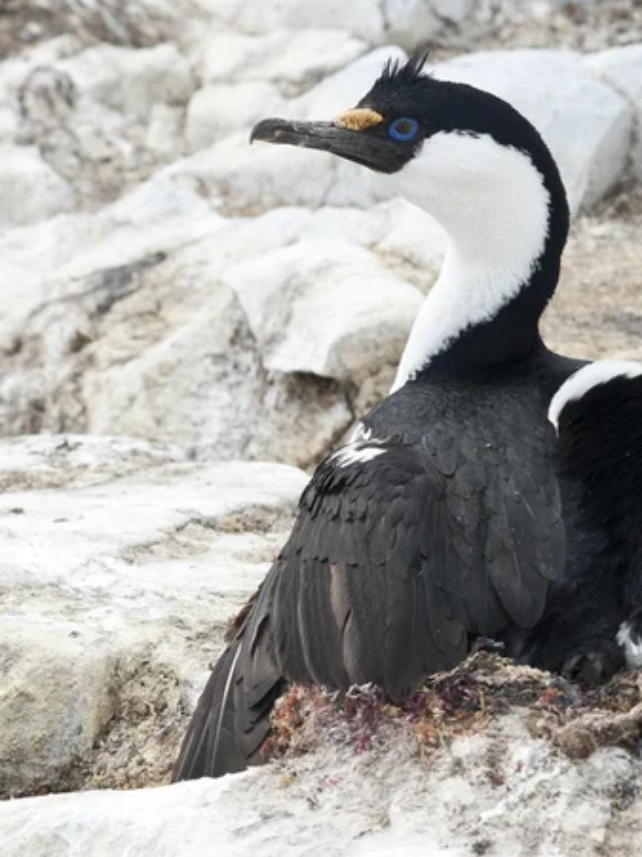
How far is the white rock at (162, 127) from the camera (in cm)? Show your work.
Endpoints: (165, 104), (165, 157)
Physical size: about 35.7 cm
Size in the image = 157 - 104 = 53 px
Focal length: about 3160 px
Distance from the camera = focal length * physical size / size in the image = 3160 * 35.7 / 53 = 2128.5 cm
